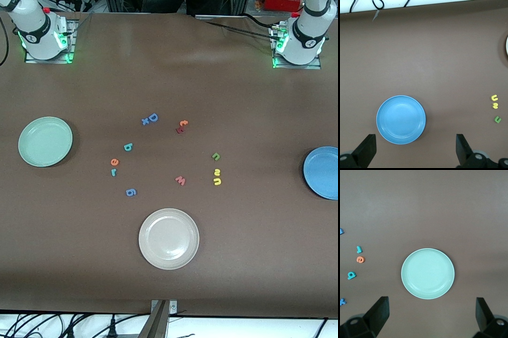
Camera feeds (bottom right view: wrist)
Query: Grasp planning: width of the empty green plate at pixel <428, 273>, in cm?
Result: About 19.9 cm, judging by the image.
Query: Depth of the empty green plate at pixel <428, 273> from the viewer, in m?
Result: Approximately 0.571 m.
